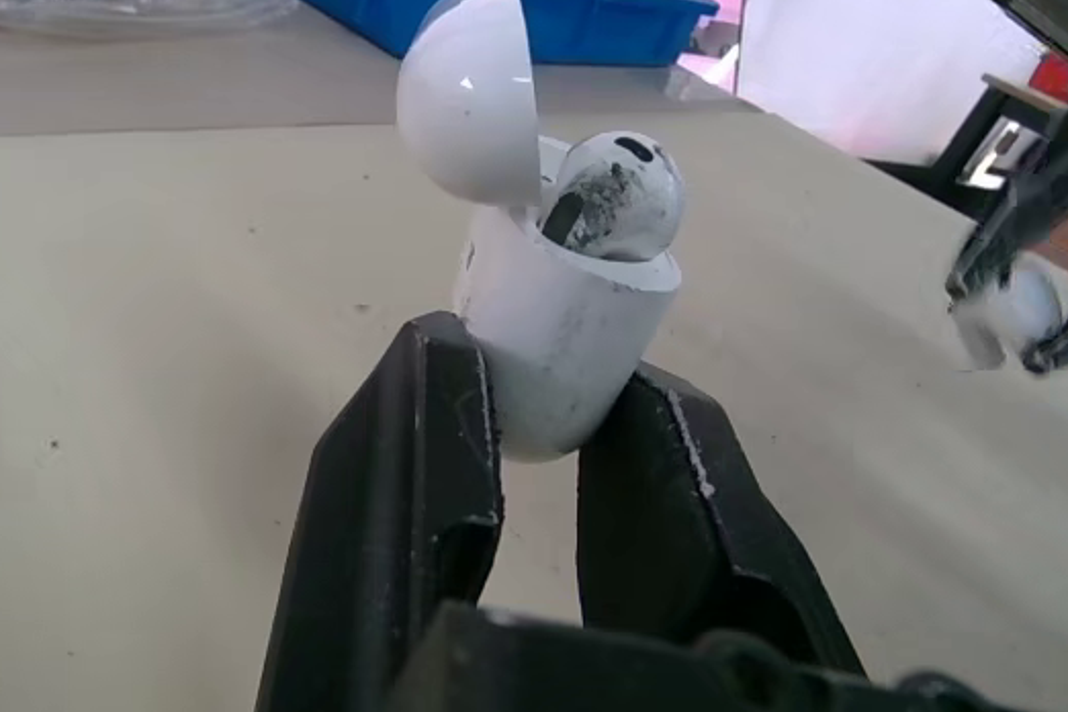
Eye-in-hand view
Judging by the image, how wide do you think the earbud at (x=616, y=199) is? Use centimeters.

1.2

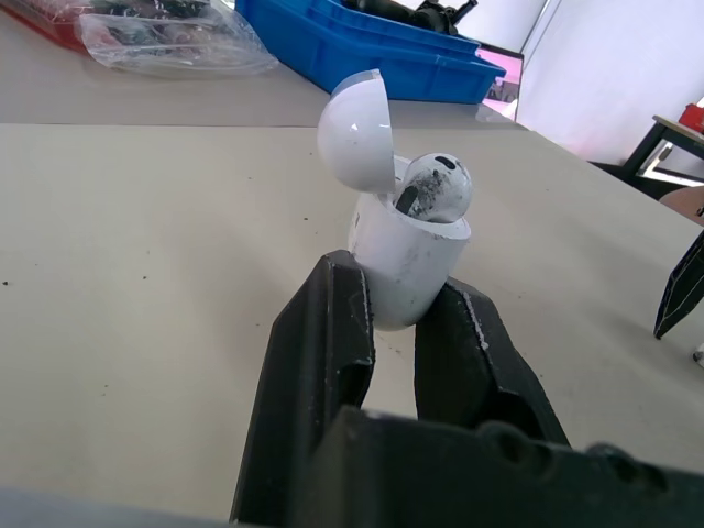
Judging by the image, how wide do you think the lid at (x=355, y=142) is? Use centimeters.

1.3

